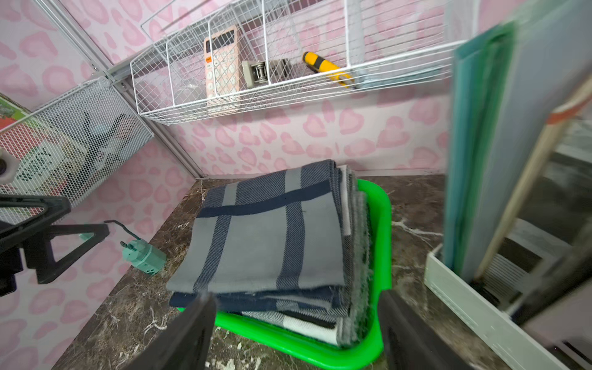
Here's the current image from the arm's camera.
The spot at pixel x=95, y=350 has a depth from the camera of 47.7 cm.
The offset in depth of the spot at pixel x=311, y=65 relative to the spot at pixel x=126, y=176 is -33.1 cm.
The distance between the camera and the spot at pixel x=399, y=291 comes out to 33.4 cm.
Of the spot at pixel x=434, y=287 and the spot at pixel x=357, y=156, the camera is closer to the spot at pixel x=434, y=287.
